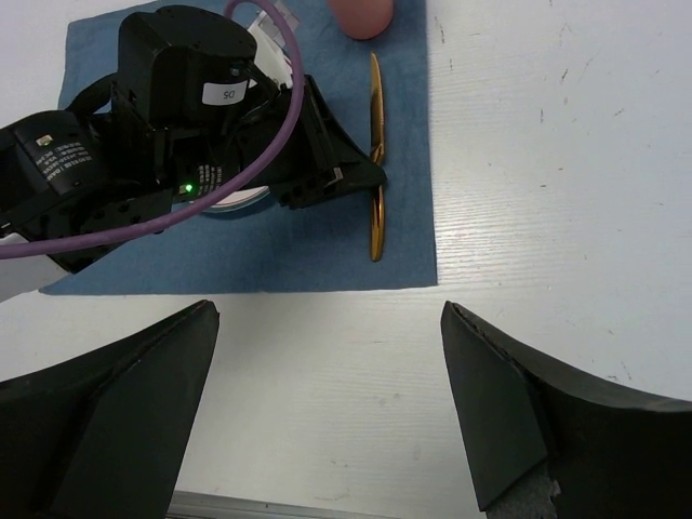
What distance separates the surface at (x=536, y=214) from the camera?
38.3 centimetres
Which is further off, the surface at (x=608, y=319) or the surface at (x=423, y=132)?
the surface at (x=423, y=132)
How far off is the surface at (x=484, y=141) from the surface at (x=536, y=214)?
8.6 centimetres
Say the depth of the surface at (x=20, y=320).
52.5 centimetres
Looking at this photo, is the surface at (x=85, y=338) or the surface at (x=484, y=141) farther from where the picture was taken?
the surface at (x=85, y=338)
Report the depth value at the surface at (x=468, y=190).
40.2 centimetres
